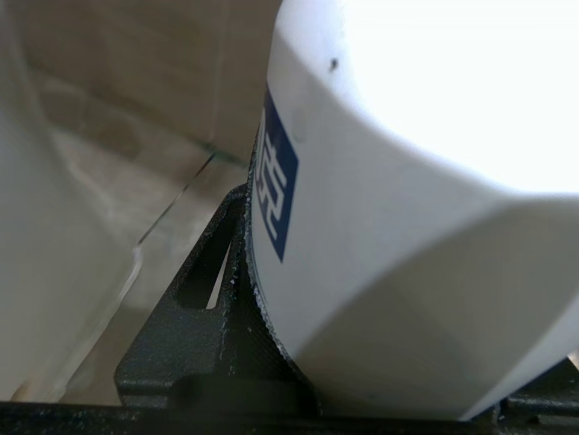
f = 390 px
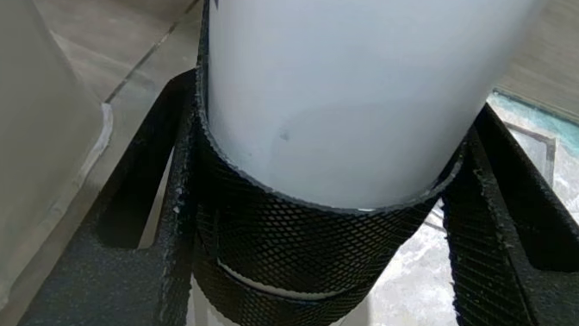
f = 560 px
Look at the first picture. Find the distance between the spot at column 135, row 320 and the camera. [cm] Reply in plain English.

It's about 31 centimetres away.

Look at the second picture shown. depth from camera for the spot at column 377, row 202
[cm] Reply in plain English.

Depth: 9 centimetres.

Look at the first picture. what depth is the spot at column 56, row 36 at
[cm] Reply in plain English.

43 centimetres.

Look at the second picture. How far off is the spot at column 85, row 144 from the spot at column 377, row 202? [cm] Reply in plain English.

Close to 24 centimetres.

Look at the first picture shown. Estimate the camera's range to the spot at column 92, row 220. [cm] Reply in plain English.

It's about 26 centimetres away.

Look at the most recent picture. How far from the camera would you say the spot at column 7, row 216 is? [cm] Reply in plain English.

Roughly 24 centimetres.

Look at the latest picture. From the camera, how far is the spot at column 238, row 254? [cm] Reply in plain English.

10 centimetres, roughly.

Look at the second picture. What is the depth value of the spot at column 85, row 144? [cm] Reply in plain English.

Depth: 30 centimetres.

